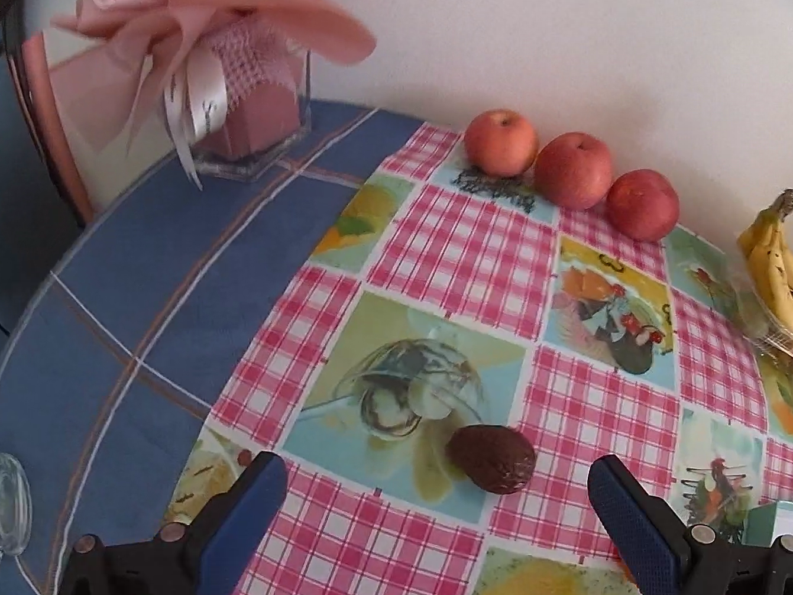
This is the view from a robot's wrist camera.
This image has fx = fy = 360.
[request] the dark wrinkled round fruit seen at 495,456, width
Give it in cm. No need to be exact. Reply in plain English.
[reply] Maybe 4 centimeters.
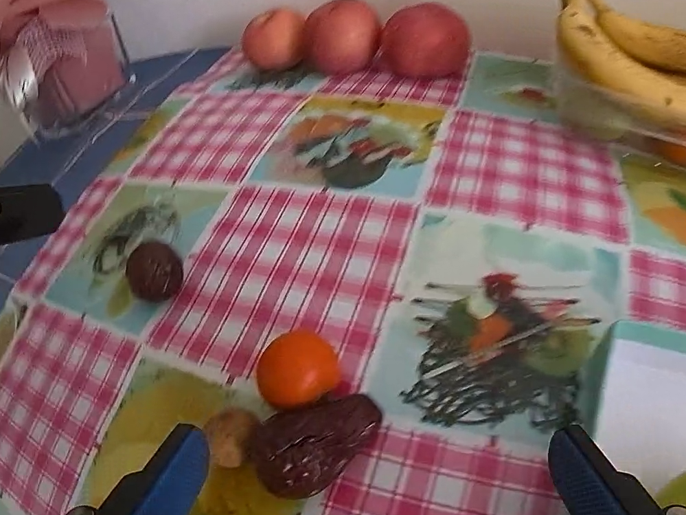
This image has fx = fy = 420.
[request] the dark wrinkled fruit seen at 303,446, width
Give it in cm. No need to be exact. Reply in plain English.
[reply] Maybe 3 centimeters.
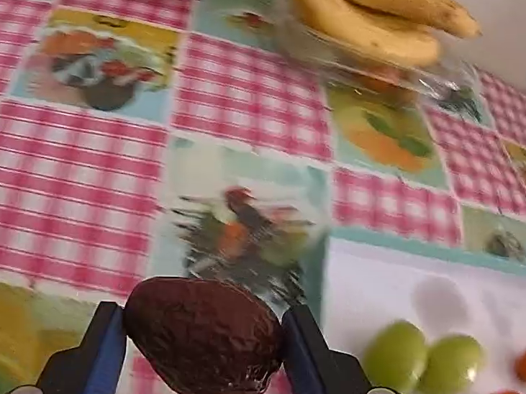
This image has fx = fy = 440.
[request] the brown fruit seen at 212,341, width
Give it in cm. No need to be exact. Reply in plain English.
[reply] Maybe 4 centimeters.
